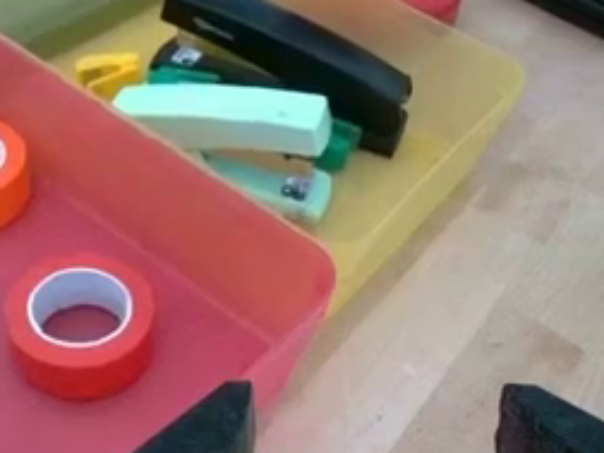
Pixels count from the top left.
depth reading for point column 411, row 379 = 35.6 centimetres
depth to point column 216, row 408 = 9.5 centimetres
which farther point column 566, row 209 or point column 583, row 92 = point column 583, row 92
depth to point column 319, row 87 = 43.9 centimetres
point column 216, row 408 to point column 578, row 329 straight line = 33.3 centimetres
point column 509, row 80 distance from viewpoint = 43.1 centimetres
